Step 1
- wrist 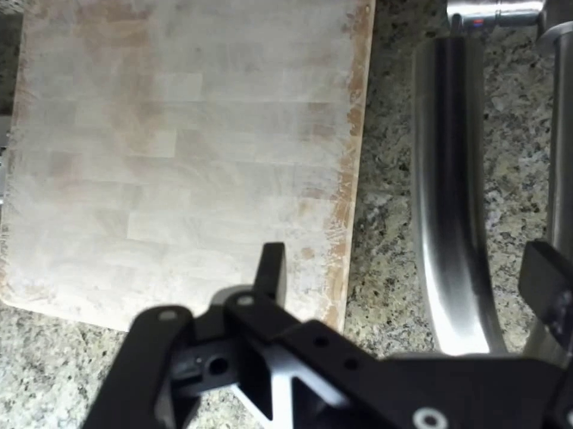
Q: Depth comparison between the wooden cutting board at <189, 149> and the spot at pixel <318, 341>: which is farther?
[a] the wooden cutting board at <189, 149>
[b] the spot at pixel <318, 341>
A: a
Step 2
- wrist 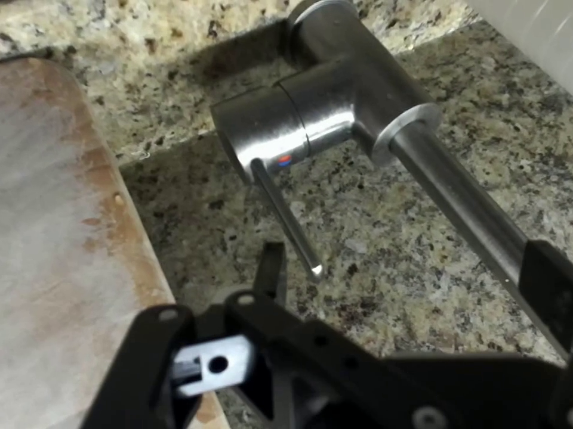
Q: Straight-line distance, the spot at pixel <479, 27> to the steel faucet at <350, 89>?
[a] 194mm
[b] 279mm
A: a
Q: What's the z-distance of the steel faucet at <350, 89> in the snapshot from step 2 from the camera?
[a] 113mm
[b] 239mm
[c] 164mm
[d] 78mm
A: b
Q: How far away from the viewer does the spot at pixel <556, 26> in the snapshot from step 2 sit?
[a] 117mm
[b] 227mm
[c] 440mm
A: b
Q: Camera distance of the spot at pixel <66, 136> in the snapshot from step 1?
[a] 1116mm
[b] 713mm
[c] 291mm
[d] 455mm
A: d
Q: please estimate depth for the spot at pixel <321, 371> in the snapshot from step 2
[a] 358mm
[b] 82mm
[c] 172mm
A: b
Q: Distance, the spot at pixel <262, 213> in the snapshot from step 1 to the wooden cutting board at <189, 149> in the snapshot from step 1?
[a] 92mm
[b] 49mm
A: a
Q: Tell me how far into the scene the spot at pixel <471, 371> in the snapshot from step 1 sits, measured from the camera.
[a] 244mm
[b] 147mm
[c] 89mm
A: c
